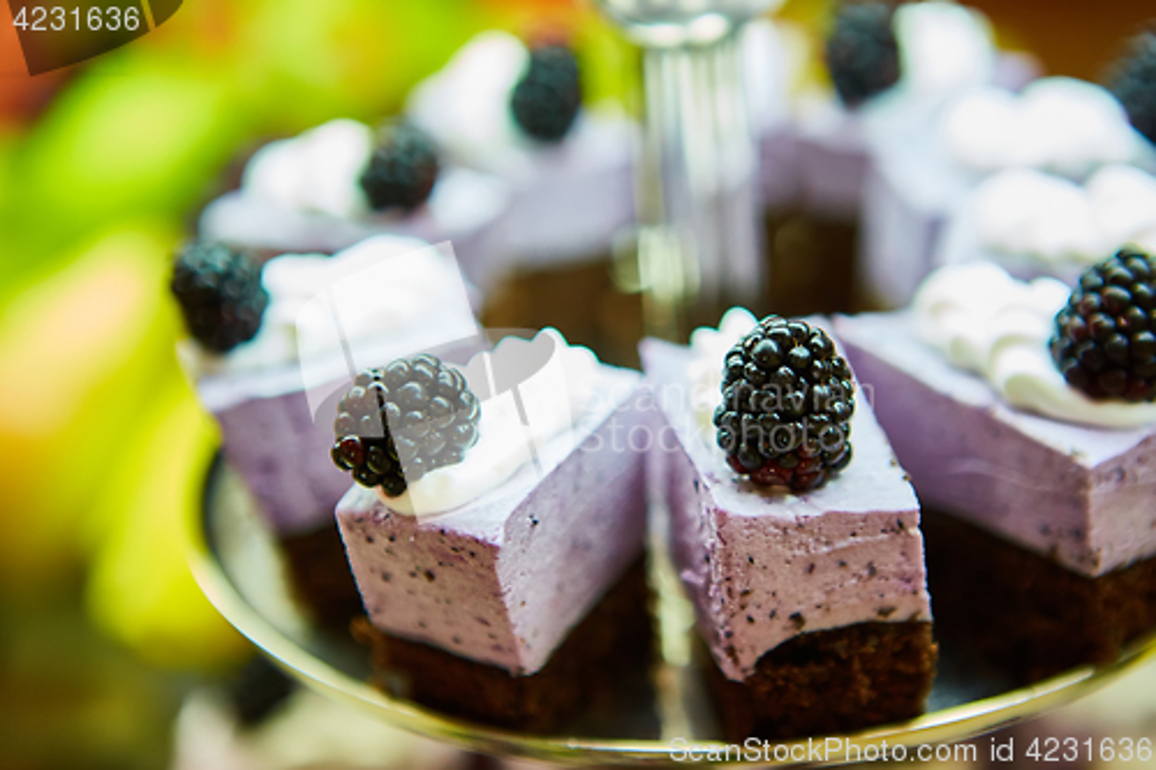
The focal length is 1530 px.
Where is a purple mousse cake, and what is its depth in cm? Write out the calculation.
Location: (791, 532)
Edge pixels: (727, 315), (851, 727)
Size in the image = √((851 - 727)² + (727 - 315)²) = 430 px
True size ≈ 6.3 cm
Depth = focal length × true size / size in the image = 1530 × 6.3 / 430 = 22.4 cm
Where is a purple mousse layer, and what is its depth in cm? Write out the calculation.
Location: (784, 535)
Edge pixels: (662, 456), (930, 618)
Size in the image = √((930 - 662)² + (618 - 456)²) = 313 px
True size ≈ 4.6 cm
Depth = focal length × true size / size in the image = 1530 × 4.6 / 313 = 22.5 cm
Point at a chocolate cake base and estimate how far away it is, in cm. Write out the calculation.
Location: (539, 692)
Edge pixels: (382, 687), (653, 648)
Size in the image = √((653 - 382)² + (687 - 648)²) = 274 px
True size ≈ 4.4 cm
Depth = focal length × true size / size in the image = 1530 × 4.4 / 274 = 24.6 cm
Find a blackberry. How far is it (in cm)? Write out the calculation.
Location: (787, 405)
Edge pixels: (780, 317), (794, 491)
Size in the image = √((794 - 780)² + (491 - 317)²) = 175 px
True size ≈ 2.4 cm
Depth = focal length × true size / size in the image = 1530 × 2.4 / 175 = 21.0 cm
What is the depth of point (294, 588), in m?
0.272
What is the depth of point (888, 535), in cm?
22.0
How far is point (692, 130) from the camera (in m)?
0.304
